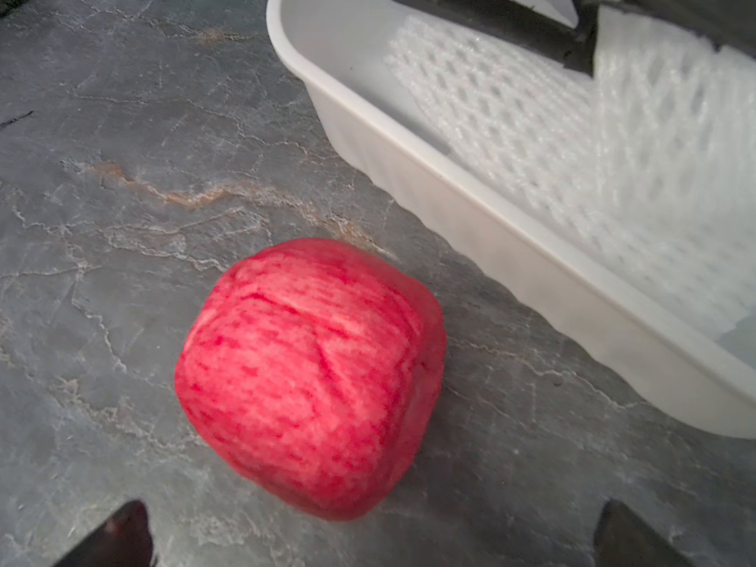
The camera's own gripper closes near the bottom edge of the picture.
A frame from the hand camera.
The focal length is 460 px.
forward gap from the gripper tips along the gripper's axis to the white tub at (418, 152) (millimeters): 73
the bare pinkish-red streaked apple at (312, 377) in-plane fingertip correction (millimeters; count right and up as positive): (-14, +19)
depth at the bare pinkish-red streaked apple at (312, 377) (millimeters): 107
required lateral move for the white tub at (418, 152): right
